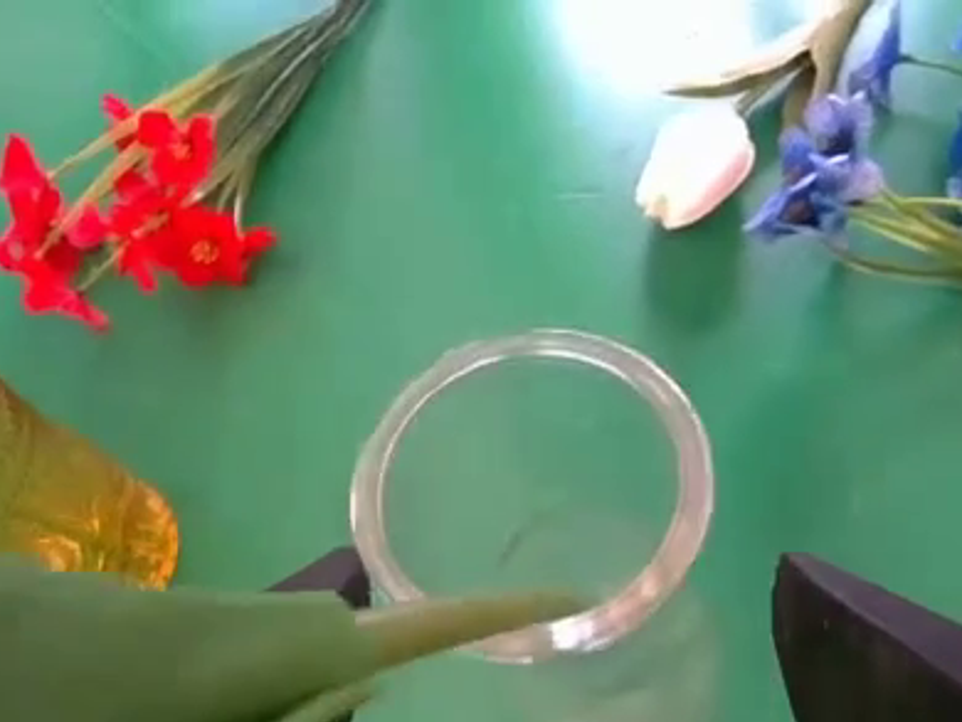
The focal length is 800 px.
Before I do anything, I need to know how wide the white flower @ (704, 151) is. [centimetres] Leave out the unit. 4.9
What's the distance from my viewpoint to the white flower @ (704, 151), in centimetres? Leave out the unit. 29.4
